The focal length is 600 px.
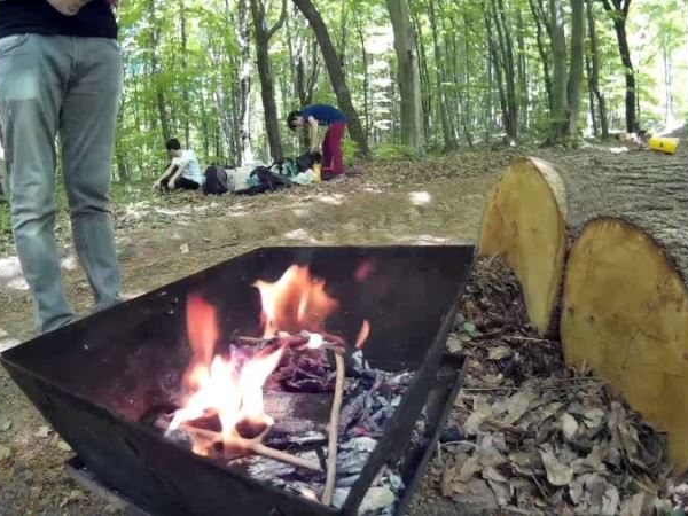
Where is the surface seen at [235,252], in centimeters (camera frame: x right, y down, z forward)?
(-89, -4, 487)

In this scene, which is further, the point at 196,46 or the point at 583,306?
the point at 196,46

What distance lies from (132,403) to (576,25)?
1180 cm

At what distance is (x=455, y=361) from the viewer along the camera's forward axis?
2.31 meters

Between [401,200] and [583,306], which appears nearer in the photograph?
[583,306]

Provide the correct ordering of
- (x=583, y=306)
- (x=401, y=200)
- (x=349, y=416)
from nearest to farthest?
(x=349, y=416) < (x=583, y=306) < (x=401, y=200)

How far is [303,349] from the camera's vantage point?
7.09ft

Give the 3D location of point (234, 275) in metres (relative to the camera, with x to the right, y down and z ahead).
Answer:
(-0.45, 0.07, 2.42)

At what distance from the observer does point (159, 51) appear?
55.1 feet

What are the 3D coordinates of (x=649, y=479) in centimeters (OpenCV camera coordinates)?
(97, 70, 194)

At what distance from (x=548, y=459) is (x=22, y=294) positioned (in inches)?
145

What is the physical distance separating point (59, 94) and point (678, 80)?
4986cm

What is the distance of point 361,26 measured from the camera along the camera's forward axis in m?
20.7

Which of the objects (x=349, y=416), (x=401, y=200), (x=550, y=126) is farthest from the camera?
(x=550, y=126)

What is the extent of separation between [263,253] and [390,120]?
2523 cm

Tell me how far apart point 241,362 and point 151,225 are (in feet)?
14.1

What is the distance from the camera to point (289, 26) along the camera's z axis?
20032 millimetres

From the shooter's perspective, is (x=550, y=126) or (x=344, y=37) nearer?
(x=550, y=126)

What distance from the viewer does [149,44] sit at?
51.3 ft

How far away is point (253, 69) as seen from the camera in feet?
80.4

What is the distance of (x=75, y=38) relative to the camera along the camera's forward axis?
232cm

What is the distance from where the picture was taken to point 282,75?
26249 mm

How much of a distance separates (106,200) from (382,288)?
1.26 m
